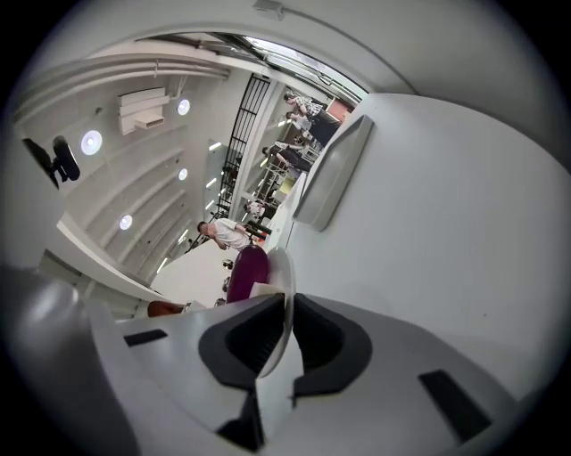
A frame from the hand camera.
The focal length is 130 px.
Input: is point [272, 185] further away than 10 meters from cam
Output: no
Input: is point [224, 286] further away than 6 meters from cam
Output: no
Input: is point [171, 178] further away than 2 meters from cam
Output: yes
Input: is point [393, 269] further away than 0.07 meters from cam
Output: yes
